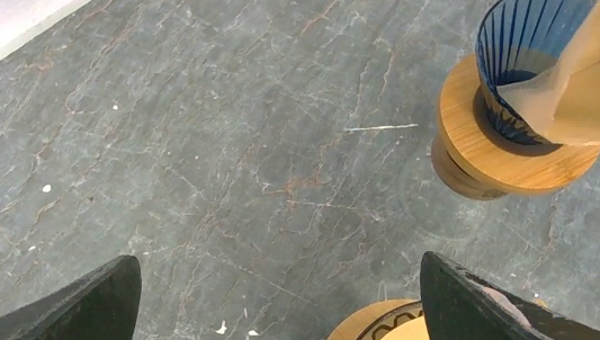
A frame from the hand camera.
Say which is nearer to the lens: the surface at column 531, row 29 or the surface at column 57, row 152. the surface at column 531, row 29
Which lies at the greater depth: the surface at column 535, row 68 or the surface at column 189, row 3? I think the surface at column 189, row 3.
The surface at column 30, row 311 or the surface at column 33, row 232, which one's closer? The surface at column 30, row 311 is closer.
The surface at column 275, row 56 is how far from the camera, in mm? Close to 491 millimetres.
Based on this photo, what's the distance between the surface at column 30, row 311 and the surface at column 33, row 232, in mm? Just about 362 millimetres.
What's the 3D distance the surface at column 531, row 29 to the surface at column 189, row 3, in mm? Approximately 349 millimetres.
